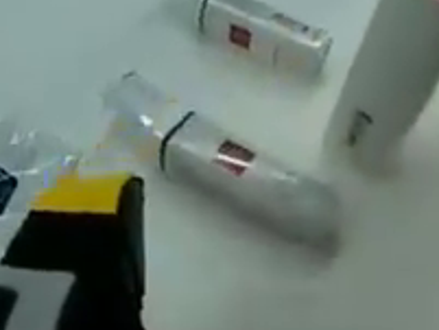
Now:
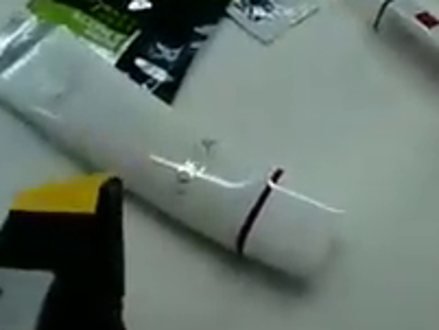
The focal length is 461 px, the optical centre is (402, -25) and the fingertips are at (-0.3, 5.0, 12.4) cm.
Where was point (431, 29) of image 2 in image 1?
[243, 171]
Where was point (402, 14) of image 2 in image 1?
[196, 152]
